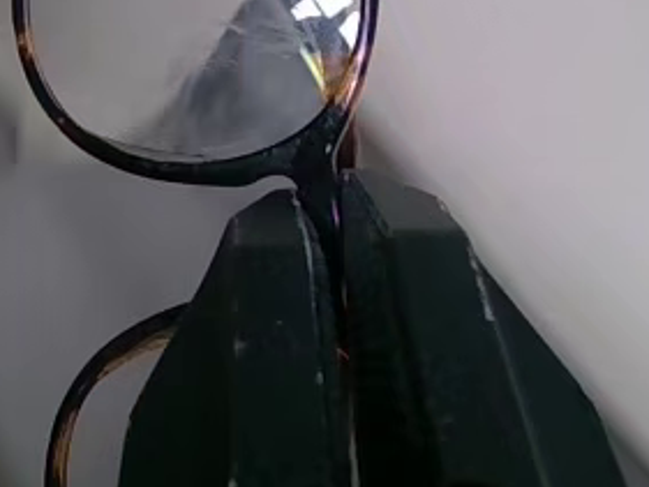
- The surface at (336,10) farther than the surface at (428,296) by?
[1] 4 centimeters
[2] 6 centimeters
- 1
- How far away does the surface at (234,328) sit from the point where this was shot?
[1] 13 centimeters
[2] 26 centimeters
[3] 7 centimeters
[4] 50 centimeters
- 3
- From the surface at (428,296), how far is the surface at (336,10)?
[1] 3 centimeters
[2] 5 centimeters
- 2
